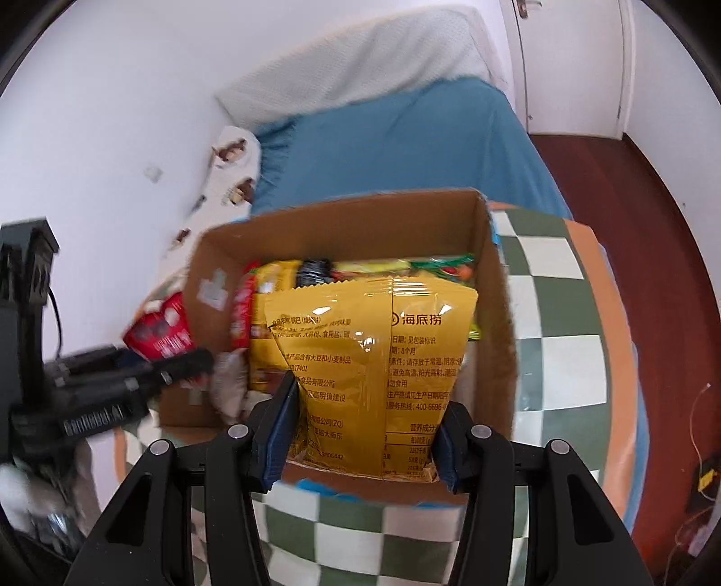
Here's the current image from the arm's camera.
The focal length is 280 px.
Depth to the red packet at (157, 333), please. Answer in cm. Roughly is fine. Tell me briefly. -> Estimated at 18 centimeters.
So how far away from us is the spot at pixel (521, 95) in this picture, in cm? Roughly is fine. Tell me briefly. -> Estimated at 108 centimeters.
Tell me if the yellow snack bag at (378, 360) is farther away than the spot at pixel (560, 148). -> No
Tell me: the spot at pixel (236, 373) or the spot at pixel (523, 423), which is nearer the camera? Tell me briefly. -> The spot at pixel (523, 423) is nearer.
